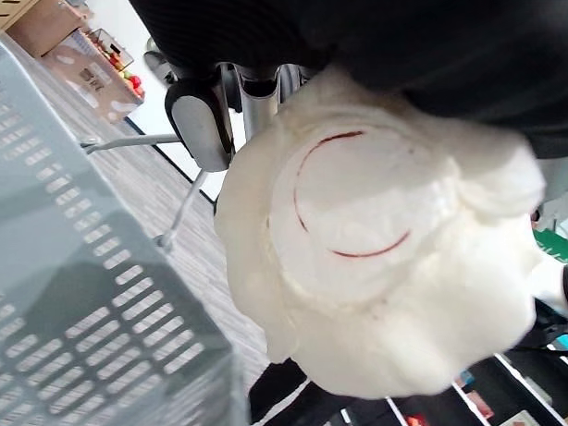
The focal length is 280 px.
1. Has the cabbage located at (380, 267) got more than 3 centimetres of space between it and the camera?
Yes
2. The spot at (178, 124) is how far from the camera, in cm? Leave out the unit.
10.0
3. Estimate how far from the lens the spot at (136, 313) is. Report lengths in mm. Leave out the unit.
222
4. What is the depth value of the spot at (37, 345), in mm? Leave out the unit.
207
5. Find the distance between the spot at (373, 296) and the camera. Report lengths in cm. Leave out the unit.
6.2
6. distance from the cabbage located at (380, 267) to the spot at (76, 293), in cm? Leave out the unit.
24.1
